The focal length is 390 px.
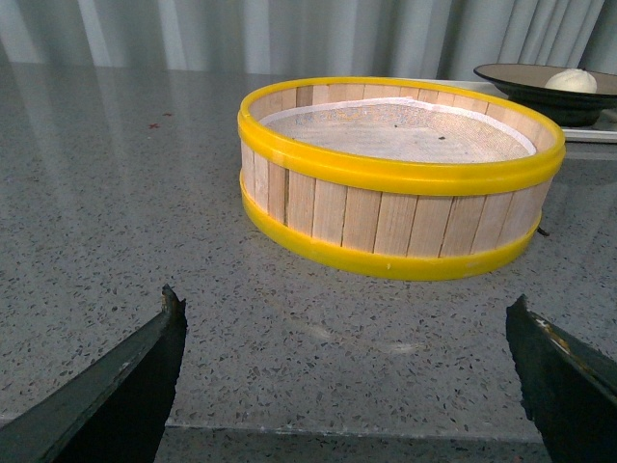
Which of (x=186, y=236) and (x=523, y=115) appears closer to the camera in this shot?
(x=186, y=236)

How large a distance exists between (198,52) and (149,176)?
1.651 ft

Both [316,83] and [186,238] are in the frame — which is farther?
[316,83]

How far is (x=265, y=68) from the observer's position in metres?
0.728

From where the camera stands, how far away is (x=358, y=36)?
68.7 cm

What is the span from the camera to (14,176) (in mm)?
308

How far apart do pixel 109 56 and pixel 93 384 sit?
800 mm

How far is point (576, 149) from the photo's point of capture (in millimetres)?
431

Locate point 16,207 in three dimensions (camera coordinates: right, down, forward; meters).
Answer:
(-0.202, -0.020, 0.265)

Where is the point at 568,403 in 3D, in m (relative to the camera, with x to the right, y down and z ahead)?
(0.054, 0.034, 0.079)

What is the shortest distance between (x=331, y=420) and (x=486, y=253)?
0.128 metres

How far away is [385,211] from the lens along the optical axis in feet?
0.631

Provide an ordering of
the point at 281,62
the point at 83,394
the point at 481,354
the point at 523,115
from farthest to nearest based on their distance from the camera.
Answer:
the point at 281,62 > the point at 523,115 > the point at 481,354 > the point at 83,394

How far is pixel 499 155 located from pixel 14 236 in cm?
34.5

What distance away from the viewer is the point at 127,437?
0.073m

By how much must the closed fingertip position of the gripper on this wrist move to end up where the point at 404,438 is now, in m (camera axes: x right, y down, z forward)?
(0.026, 0.051, 0.035)

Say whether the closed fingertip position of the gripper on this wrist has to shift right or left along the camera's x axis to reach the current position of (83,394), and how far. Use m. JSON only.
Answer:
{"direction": "left", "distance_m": 0.048}

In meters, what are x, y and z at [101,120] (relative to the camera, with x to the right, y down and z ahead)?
(-0.241, -0.136, 0.445)

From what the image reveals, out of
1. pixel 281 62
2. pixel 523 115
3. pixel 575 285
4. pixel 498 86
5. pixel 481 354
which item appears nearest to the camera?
pixel 481 354

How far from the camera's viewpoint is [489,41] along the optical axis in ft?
2.219

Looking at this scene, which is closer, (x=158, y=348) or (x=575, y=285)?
(x=158, y=348)

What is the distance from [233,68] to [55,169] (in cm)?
51.0

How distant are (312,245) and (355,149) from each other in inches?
4.93

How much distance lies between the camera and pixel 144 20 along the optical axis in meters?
0.696

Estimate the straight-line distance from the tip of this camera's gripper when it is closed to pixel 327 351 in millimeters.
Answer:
72

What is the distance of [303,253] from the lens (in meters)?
0.225

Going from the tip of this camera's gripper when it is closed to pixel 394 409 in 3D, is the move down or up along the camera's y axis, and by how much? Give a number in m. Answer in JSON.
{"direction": "down", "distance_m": 0.044}
